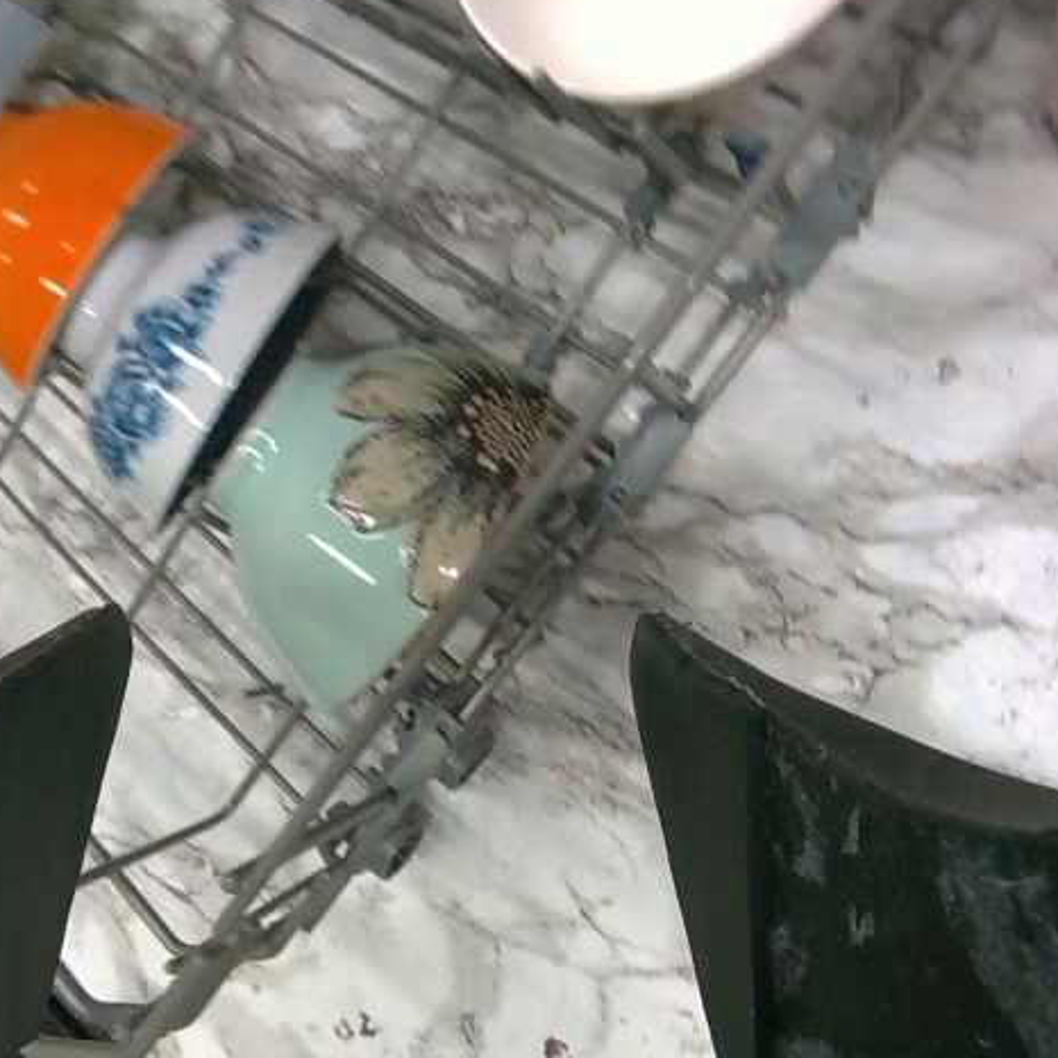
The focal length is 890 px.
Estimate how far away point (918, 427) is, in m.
0.288
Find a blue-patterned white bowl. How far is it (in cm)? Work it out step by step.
Location: (187, 321)
Edge pixels: (96, 456), (263, 212)
Span in the image = √((263 − 96)² + (456 − 212)²) = 296 px
True span ≈ 9.2 cm
Distance from the camera = focal length × true span / span in the image = 890 × 9.2 / 296 = 27.7 cm
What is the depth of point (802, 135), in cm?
15.8
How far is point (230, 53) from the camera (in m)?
0.412
